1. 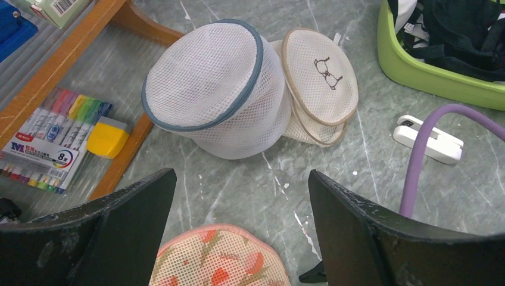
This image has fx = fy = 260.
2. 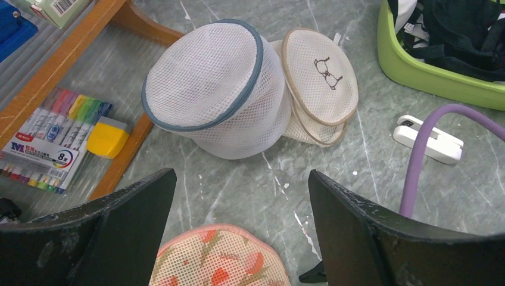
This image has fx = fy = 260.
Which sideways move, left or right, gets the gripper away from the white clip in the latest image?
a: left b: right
a
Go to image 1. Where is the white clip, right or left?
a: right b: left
a
